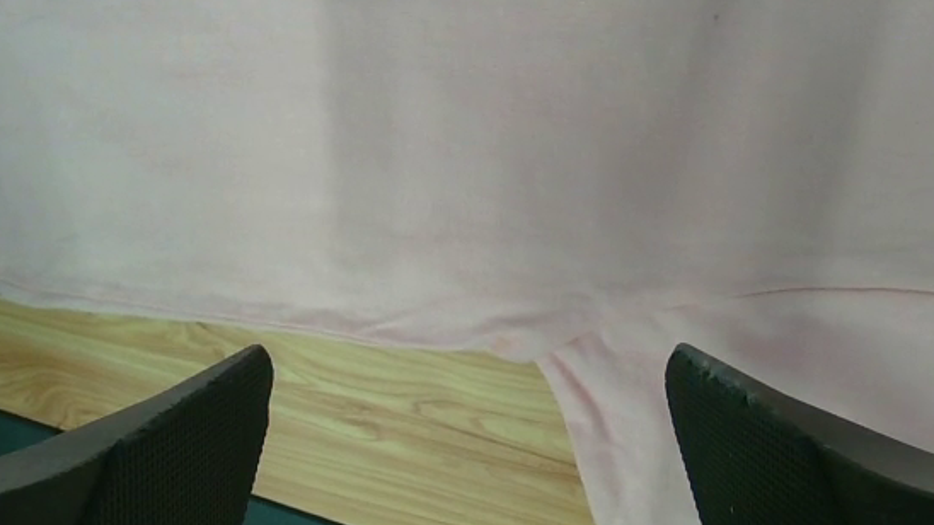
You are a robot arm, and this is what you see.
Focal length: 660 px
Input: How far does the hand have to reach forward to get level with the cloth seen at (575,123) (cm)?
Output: 7.7 cm
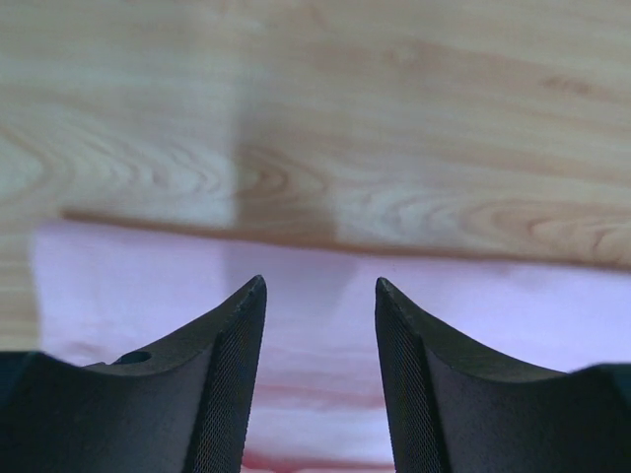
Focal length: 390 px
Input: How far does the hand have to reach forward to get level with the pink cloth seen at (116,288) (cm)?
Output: 1.6 cm
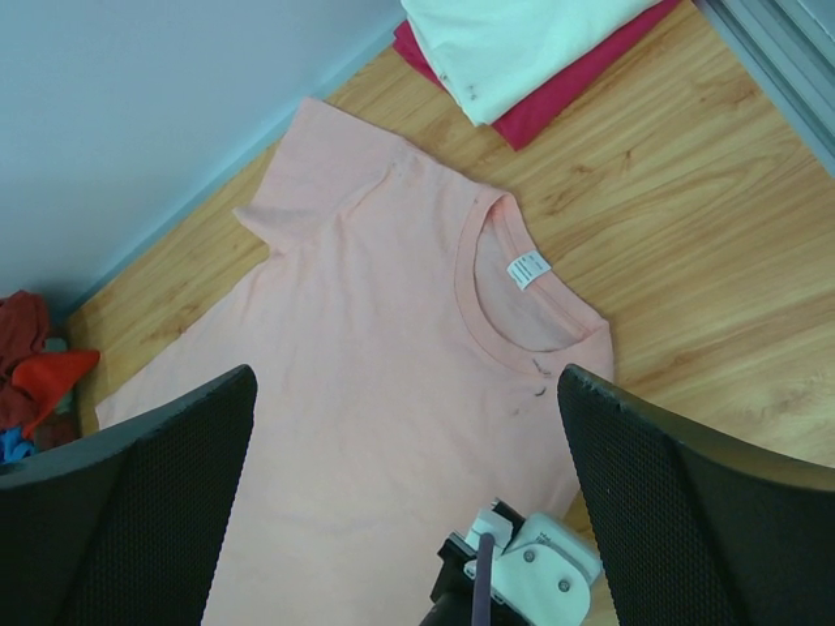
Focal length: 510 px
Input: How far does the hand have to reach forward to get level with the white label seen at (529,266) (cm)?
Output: 23.9 cm
